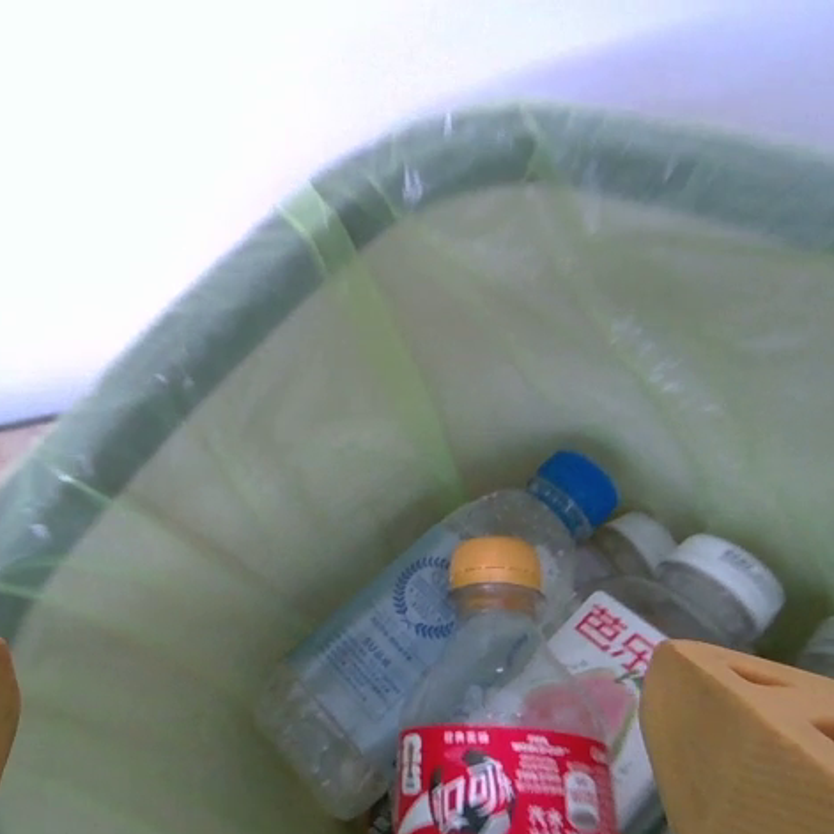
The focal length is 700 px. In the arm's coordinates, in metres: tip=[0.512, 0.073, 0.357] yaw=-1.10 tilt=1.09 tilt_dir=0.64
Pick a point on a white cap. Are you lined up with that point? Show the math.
White cap: at (719, 558)
Spot straight below the gripper: (468, 779)
Gap right in the image ≈ 0.090 m
Gap up in the image ≈ 0.079 m
Image right, in the arm's axes = (cos(yaw), sin(yaw)) = (cos(-1.10), sin(-1.10)) = (0.454, -0.891)
Image up, in the arm's axes = (-sin(yaw), cos(yaw)) = (0.891, 0.454)
Move = gap right · image right + gap up · image up = 0.090 · (0.454, -0.891) + 0.079 · (0.891, 0.454) = (0.111, -0.044) m
Goal = tip + move = (0.512, 0.073) + (0.111, -0.044) = (0.623, 0.029) m
Distance to move = √(0.111² + (-0.044)²) = 0.119 m
Lined up (within 0.02 m)? 0.119 ≥ 0.02, so no
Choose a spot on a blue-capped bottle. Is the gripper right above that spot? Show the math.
Blue-capped bottle: at (330, 707)
Spot straight below the gripper: (468, 779)
Gap right in the image ≈ -0.050 m
Gap up in the image ≈ 0.029 m
Image right, in the arm's axes = (cos(yaw), sin(yaw)) = (cos(-1.10), sin(-1.10)) = (0.454, -0.891)
Image up, in the arm's axes = (-sin(yaw), cos(yaw)) = (0.891, 0.454)
Move = gap right · image right + gap up · image up = -0.050 · (0.454, -0.891) + 0.029 · (0.891, 0.454) = (0.003, 0.058) m
Goal = tip + move = (0.512, 0.073) + (0.003, 0.058) = (0.515, 0.131) m
Distance to move = √(0.003² + 0.058²) = 0.058 m
Lined up (within 0.02 m)? 0.058 ≥ 0.02, so no
